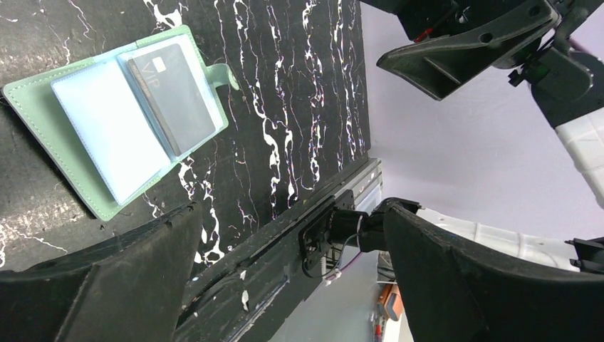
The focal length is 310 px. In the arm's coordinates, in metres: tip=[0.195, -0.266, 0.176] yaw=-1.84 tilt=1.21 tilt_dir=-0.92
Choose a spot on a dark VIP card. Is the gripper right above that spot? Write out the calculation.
Dark VIP card: at (160, 70)
Where the gripper would land: (123, 193)
Error right in the image ~ 0.034 m
Error up in the image ~ 0.100 m
Image right, in the arm's axes = (cos(yaw), sin(yaw)) = (cos(-1.84), sin(-1.84)) = (-0.266, -0.964)
Image up, in the arm's axes = (-sin(yaw), cos(yaw)) = (0.964, -0.266)
Move = error right * image right + error up * image up = 0.034 * (-0.266, -0.964) + 0.100 * (0.964, -0.266) = (0.087, -0.059) m
Target = tip + move = (0.195, -0.266) + (0.087, -0.059) = (0.282, -0.325) m
Distance to move = sqrt(0.087**2 + (-0.059)**2) = 0.105 m
Lined up (within 0.02 m)? 0.105 >= 0.02, so no
